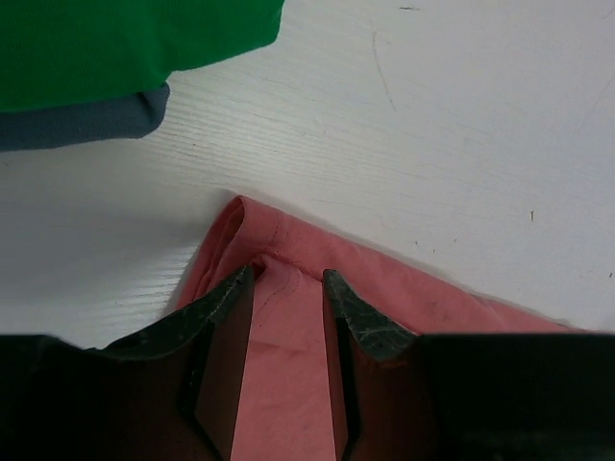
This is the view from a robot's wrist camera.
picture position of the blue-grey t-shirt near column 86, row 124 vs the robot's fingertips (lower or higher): higher
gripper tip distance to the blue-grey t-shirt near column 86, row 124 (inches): 3.4
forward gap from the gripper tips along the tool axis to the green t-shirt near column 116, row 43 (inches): 0.4
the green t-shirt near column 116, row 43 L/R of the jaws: left
